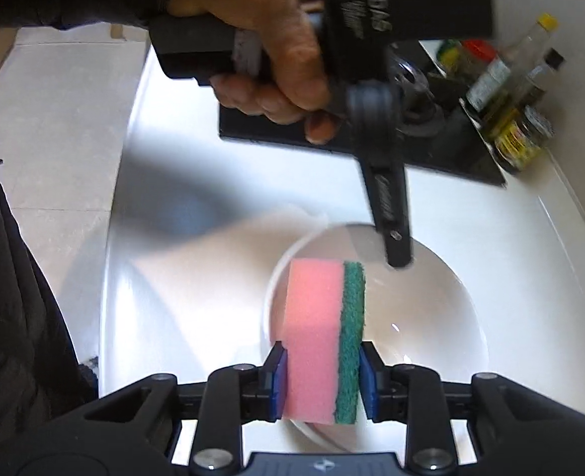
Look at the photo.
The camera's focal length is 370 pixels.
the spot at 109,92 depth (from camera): 146 cm
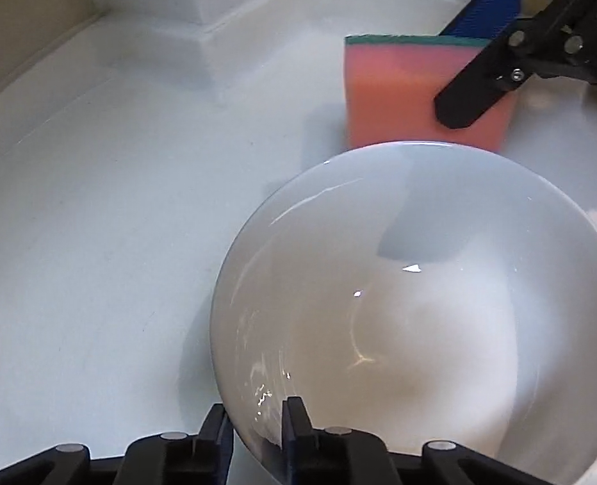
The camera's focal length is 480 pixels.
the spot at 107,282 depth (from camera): 27 cm
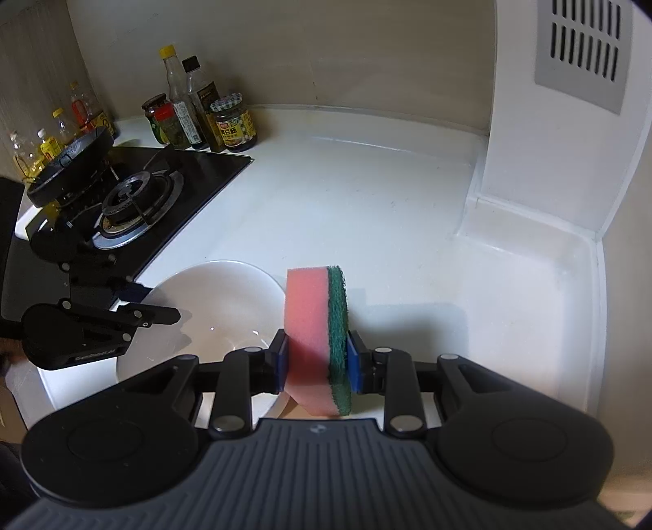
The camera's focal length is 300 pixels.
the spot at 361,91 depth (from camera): 40 cm
